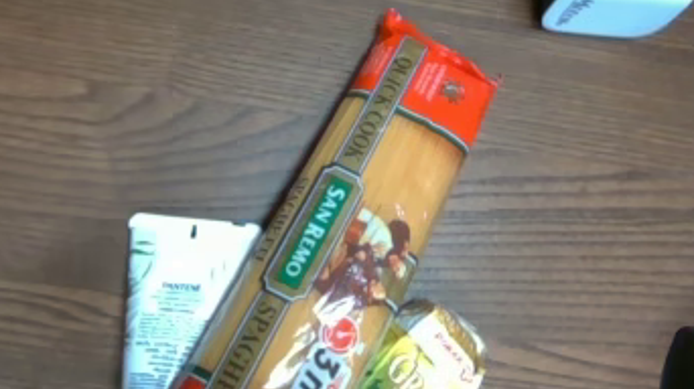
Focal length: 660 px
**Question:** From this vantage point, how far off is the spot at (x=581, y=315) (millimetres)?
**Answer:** From the look of it, the spot at (x=581, y=315) is 429 mm from the camera.

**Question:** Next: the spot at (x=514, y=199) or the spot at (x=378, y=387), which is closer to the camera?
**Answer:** Of the spot at (x=514, y=199) and the spot at (x=378, y=387), nearest the camera position is the spot at (x=378, y=387).

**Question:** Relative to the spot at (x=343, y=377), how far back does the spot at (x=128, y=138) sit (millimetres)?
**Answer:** Taking the spot at (x=343, y=377) as the reference, the spot at (x=128, y=138) is farther away by 62 mm.

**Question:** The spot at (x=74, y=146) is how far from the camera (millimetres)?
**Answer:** In camera coordinates, the spot at (x=74, y=146) has a depth of 382 mm.

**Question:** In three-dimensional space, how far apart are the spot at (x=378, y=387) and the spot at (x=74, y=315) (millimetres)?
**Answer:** The straight-line distance between the spot at (x=378, y=387) and the spot at (x=74, y=315) is 172 mm.

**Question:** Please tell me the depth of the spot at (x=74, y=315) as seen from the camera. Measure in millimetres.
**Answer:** From the viewpoint of this photo, the spot at (x=74, y=315) is 368 mm away.

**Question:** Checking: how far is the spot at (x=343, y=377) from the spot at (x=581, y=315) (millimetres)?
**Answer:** Taking depth into account, the spot at (x=343, y=377) and the spot at (x=581, y=315) are 180 mm apart.

